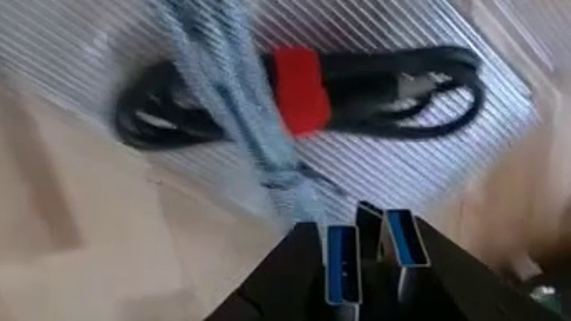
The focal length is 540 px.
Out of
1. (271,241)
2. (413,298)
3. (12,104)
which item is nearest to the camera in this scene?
(413,298)

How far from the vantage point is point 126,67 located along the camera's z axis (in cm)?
19.7

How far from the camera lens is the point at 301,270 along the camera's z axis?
0.08m

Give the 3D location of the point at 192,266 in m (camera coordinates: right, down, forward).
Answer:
(-0.044, 0.050, 0.258)

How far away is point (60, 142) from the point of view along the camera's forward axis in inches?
8.28

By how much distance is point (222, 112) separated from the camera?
211 millimetres

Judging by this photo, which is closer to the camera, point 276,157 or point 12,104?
point 12,104

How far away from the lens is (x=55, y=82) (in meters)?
0.20

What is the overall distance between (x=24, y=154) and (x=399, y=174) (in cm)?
15.9

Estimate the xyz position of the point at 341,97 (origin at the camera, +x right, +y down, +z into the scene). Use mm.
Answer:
(22, -24, 208)

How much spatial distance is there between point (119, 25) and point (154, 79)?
0.02 meters

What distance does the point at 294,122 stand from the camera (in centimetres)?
20.6

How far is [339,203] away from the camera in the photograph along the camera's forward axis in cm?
25.1

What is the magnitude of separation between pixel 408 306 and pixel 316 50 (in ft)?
0.46

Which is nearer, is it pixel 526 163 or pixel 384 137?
pixel 384 137

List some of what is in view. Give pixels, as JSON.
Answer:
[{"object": "silver-grey USB-C cable", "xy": [219, 66]}, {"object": "red band", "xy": [301, 91]}]

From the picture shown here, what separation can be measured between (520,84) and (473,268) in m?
0.17

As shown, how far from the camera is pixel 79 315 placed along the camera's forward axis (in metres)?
0.26
